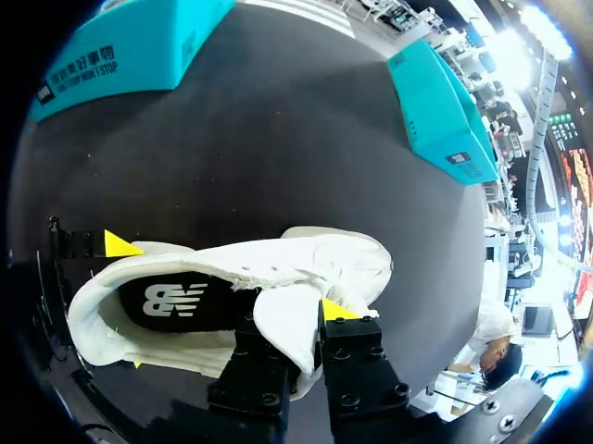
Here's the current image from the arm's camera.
Input: Measured from the camera, is the spot at pixel [236, 99] farther than the spot at pixel [407, 345]? Return a boolean.
Output: False
Input: Determine whether the spot at pixel [400, 230] is positioned at a distance of less than 9 inches from the camera. Return a boolean.
Output: False
Input: how far apart the spot at pixel [236, 99] and the spot at pixel [246, 179]
A rough figure will do.
Output: 4 inches
Input: please estimate depth for the spot at pixel [217, 82]
A rough figure will do.
Output: 7 inches
Input: If I'm looking through this camera, how far away is the spot at pixel [290, 263]? A rough figure will do.
Output: 5 inches
Input: Need the closer of the spot at pixel [470, 247] and the spot at pixel [246, 179] to the camera.
Output: The spot at pixel [246, 179]
